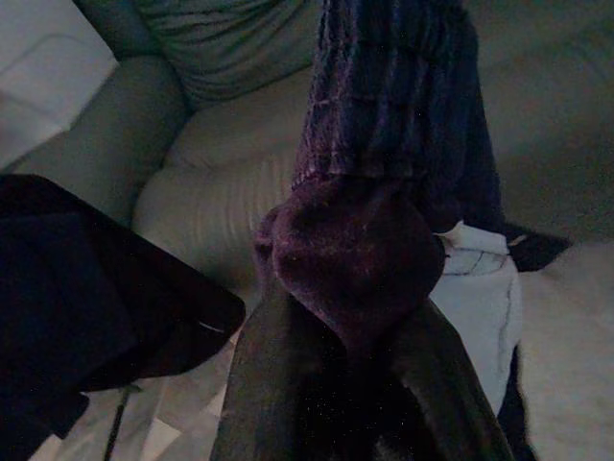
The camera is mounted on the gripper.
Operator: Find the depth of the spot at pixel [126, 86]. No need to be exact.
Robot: About 837 mm
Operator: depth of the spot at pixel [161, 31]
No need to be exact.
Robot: About 875 mm
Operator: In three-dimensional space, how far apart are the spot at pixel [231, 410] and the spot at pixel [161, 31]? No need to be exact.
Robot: About 1002 mm
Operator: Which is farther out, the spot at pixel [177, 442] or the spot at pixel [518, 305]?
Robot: The spot at pixel [177, 442]
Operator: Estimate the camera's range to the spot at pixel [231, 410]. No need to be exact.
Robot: About 56 mm
